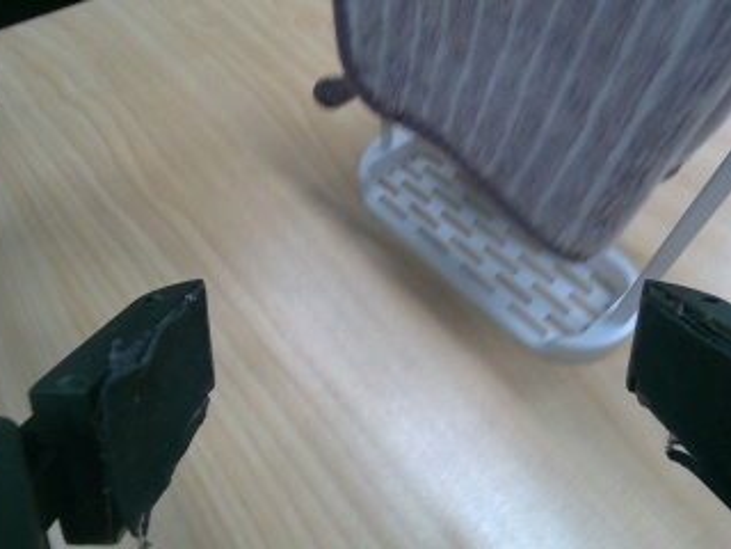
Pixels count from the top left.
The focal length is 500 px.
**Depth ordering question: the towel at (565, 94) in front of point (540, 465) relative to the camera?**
Yes.

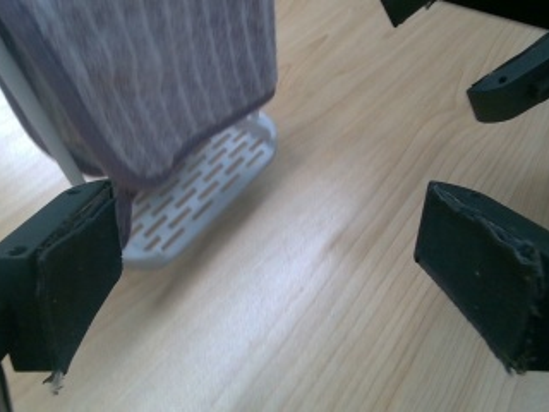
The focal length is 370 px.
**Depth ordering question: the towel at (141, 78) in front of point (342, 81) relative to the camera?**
Yes.

